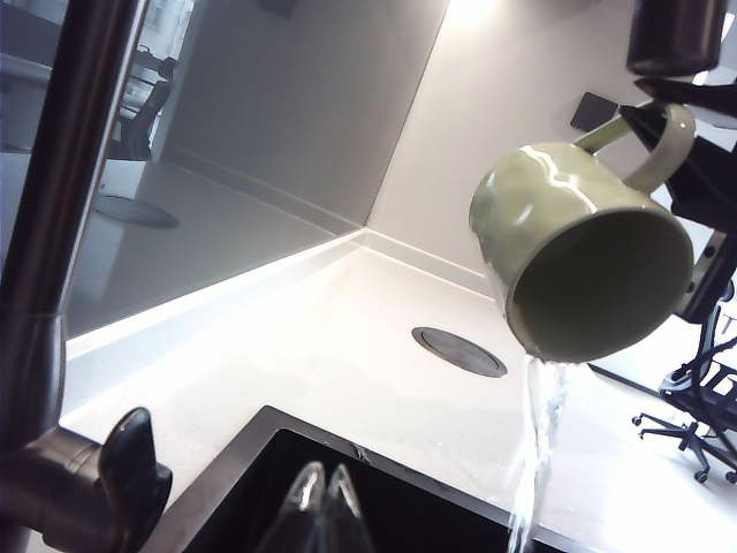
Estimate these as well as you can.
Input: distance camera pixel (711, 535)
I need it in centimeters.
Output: 57.4 cm.
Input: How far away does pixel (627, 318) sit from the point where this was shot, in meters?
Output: 0.285 m.
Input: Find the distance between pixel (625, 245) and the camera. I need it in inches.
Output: 11.1 in.
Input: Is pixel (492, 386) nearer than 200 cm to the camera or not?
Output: Yes.
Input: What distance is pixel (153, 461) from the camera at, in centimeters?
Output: 19.4 cm.
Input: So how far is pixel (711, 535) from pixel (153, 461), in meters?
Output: 0.627 m.
